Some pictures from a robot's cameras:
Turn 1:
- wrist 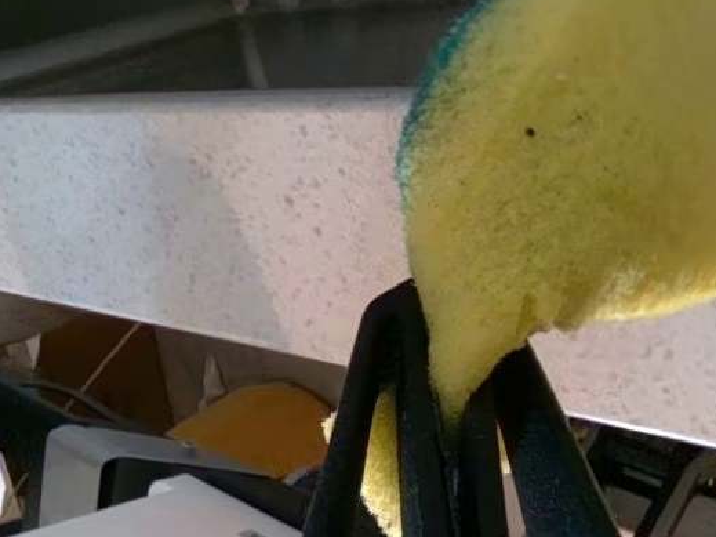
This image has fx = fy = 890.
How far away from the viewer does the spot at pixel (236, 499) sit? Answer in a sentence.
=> It's about 47.7 cm away.
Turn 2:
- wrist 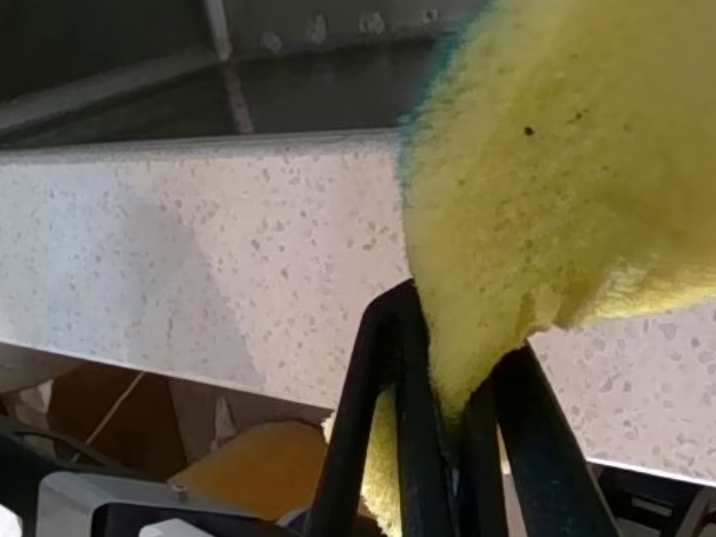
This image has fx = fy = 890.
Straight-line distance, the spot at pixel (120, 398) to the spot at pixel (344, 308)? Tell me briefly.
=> Approximately 156.7 cm.
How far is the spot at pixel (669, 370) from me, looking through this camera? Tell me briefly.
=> 24.9 cm from the camera.
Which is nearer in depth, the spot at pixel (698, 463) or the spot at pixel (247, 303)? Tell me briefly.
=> Looks like the spot at pixel (698, 463).
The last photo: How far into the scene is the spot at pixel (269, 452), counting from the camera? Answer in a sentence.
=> That's 157.8 cm.
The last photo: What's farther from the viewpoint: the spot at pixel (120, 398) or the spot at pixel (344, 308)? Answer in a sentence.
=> The spot at pixel (120, 398) is further away.
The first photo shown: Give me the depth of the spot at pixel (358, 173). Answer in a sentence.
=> It's roughly 31.3 cm from the lens.
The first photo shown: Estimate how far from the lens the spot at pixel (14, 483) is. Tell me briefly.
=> Depth: 57.0 cm.
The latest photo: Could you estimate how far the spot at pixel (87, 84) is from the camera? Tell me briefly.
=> Roughly 54.9 cm.
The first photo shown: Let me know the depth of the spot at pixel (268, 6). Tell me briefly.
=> Depth: 60.4 cm.
